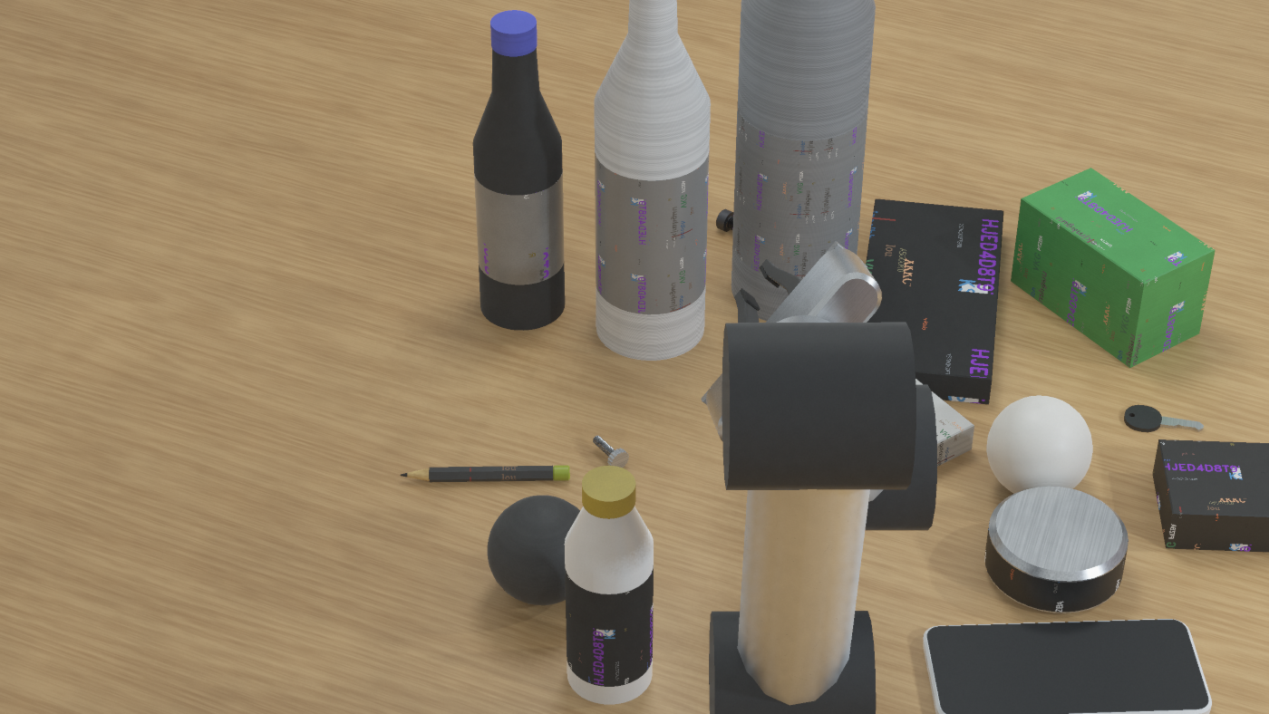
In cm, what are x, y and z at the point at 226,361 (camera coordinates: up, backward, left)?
(-0.3, -166.2, 28.1)

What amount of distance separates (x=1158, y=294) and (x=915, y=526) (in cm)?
46.8

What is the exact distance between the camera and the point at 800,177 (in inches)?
63.62

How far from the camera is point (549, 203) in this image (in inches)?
64.28

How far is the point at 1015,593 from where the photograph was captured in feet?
4.827

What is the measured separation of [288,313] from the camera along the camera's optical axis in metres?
1.703

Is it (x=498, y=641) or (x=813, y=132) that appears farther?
(x=813, y=132)

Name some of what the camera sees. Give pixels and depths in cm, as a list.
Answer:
- box [941, 289]: 169.0 cm
- key [1155, 419]: 161.1 cm

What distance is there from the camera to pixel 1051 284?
66.76 inches

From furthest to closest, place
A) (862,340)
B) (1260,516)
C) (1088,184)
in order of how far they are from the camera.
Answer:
(1088,184) → (1260,516) → (862,340)

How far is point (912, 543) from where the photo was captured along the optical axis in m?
1.521

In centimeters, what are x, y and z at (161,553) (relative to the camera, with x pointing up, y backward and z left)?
(-12.3, -151.2, 29.6)

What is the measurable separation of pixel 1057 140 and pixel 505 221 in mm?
489

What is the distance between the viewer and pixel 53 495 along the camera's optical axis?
155.4cm

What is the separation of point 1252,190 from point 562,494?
24.33 inches

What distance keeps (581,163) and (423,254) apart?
0.163 m

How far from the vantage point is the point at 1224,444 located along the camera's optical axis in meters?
1.549

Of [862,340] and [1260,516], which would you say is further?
[1260,516]
